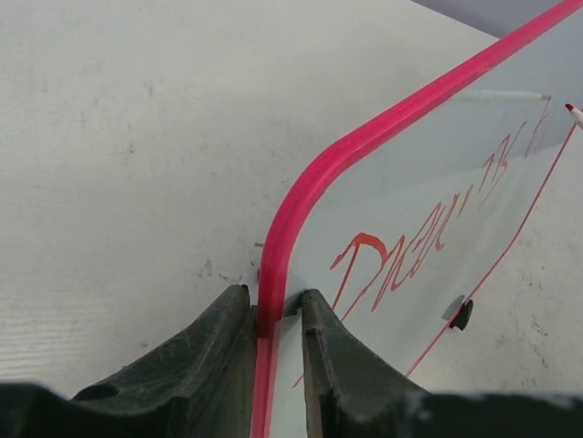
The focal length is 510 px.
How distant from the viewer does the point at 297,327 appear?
14.7cm

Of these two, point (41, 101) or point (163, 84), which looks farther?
point (163, 84)

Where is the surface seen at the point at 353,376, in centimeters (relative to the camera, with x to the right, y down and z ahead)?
(1.0, 2.6, 8.1)

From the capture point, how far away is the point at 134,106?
0.39 metres

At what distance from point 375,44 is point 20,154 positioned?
1.325 ft

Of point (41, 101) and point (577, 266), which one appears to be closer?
point (41, 101)

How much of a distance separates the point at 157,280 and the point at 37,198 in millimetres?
95

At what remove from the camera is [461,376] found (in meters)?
0.47

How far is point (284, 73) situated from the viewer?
49.1 centimetres

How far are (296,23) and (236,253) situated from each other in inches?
10.45

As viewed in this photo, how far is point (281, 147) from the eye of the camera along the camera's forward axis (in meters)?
0.46

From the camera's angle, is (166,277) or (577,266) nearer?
(166,277)

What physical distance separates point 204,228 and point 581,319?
1.647ft

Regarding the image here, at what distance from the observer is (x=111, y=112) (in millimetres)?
380

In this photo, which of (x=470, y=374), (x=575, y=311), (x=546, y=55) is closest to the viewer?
(x=546, y=55)

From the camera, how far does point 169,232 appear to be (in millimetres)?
371

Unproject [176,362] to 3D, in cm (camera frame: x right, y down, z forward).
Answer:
(-2.0, 2.5, 8.7)

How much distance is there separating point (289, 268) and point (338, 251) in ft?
0.09

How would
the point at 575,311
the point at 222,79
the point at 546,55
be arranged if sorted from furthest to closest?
the point at 575,311 → the point at 222,79 → the point at 546,55

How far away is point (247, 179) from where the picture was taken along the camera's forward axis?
424mm

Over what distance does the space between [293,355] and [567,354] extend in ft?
1.79

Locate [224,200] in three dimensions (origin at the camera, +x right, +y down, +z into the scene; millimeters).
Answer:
(-54, -14, 405)

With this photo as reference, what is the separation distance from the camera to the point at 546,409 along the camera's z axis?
0.106ft
